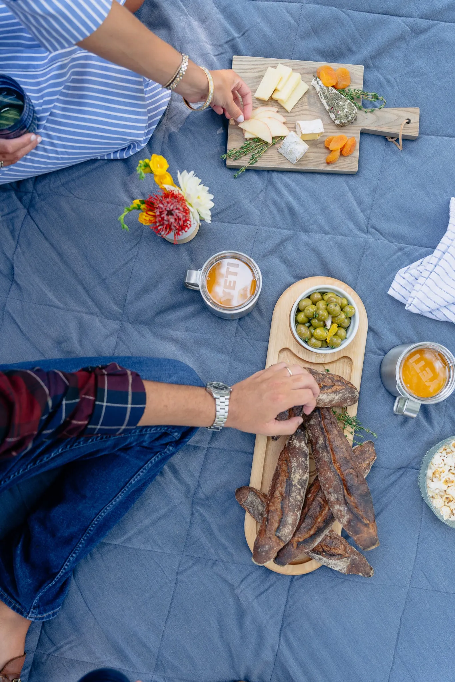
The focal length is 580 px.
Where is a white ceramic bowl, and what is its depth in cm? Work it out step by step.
Position in the image: (348, 331)
Endpoints: (295, 303), (355, 335)
Size in pixels = √((355 - 295)² + (335 - 303)²) = 68 px
Physical size ≈ 10.7 cm
Depth = focal length × physical size / size in pixels = 580 × 10.7 / 68 = 91.3 cm
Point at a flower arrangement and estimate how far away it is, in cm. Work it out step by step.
Position in the image: (170, 200)
Endpoints: (136, 169), (211, 220)
Size in pixels = √((211 - 136)² + (220 - 169)²) = 91 px
Physical size ≈ 12.9 cm
Depth = focal length × physical size / size in pixels = 580 × 12.9 / 91 = 82.2 cm
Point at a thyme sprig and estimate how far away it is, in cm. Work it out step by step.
Position in the image: (251, 150)
Endpoints: (222, 158), (283, 137)
Size in pixels = √((283 - 222)² + (158 - 137)²) = 65 px
Physical size ≈ 11.0 cm
Depth = focal length × physical size / size in pixels = 580 × 11.0 / 65 = 98.2 cm
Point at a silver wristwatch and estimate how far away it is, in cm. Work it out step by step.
Position in the image: (220, 403)
Endpoints: (219, 381), (219, 430)
Size in pixels = 430 - 381 = 49 px
Physical size ≈ 7.2 cm
Depth = focal length × physical size / size in pixels = 580 × 7.2 / 49 = 85.2 cm
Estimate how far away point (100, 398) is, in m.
0.75
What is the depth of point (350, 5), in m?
1.01
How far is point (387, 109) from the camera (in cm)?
99.9
